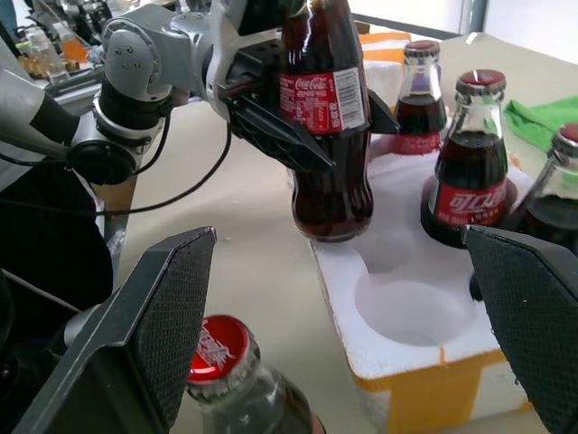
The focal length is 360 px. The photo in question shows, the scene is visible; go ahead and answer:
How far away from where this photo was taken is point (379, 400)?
19.1cm

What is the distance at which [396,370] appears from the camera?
177mm

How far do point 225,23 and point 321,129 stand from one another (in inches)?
3.43

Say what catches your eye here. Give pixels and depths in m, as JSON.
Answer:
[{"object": "red cap", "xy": [480, 79], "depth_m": 0.215}]

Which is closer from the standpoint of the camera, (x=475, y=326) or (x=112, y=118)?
(x=475, y=326)

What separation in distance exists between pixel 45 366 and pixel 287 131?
39.7 centimetres

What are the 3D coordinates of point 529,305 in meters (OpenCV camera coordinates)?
(0.051, 0.019, 0.074)

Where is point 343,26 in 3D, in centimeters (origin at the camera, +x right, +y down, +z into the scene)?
(3.0, -9.9, 18.5)

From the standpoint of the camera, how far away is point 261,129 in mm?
204

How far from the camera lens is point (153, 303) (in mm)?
63

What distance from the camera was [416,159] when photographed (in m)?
0.321

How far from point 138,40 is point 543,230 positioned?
296mm

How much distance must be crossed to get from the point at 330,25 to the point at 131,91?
0.648 ft

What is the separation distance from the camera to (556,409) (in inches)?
2.63

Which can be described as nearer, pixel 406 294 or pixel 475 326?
pixel 475 326

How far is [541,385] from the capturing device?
7.1cm

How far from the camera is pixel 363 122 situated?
0.208 metres

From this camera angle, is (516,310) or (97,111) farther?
(97,111)
